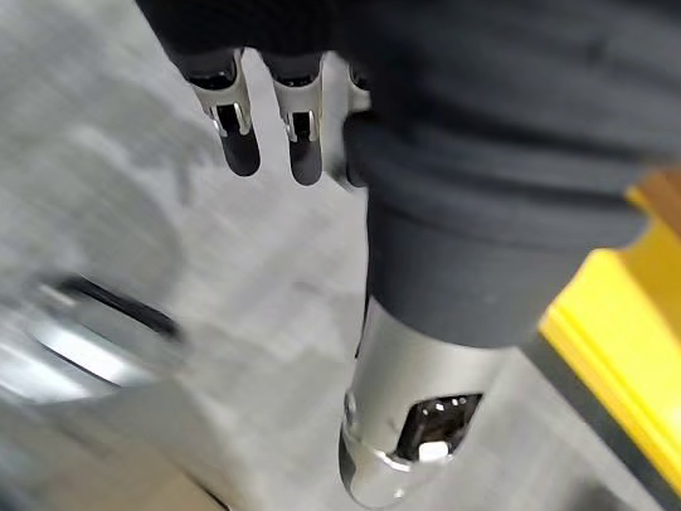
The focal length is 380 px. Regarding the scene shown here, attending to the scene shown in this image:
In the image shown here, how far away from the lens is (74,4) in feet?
1.718

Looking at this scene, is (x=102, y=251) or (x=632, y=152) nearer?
(x=632, y=152)

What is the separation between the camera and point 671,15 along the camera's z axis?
0.048 m

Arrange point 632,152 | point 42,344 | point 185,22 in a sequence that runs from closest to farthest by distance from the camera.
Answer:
point 632,152
point 185,22
point 42,344

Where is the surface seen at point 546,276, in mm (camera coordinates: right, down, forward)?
(38, 4, 69)

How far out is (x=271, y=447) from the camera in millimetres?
525

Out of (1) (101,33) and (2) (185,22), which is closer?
(2) (185,22)

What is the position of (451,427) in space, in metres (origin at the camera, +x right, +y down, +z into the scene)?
(0.031, 0.048, 0.103)

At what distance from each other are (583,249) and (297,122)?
5.66 inches

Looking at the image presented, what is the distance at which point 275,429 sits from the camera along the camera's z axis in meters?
0.530

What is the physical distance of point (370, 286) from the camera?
0.311 ft

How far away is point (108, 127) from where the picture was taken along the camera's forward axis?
19.90 inches

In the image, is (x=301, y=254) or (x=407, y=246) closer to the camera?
(x=407, y=246)

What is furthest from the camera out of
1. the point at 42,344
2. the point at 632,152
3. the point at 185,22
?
the point at 42,344

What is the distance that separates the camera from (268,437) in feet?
1.722

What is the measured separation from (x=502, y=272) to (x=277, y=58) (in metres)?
0.112

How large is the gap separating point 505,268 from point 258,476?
0.558 metres

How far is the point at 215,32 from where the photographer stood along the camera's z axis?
95 mm

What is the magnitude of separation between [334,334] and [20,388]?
373 mm

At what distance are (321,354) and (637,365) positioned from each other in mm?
451

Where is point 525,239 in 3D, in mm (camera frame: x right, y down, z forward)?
(32, -3, 64)

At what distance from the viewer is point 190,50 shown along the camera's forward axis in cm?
10.5

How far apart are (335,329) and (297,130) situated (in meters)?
0.428
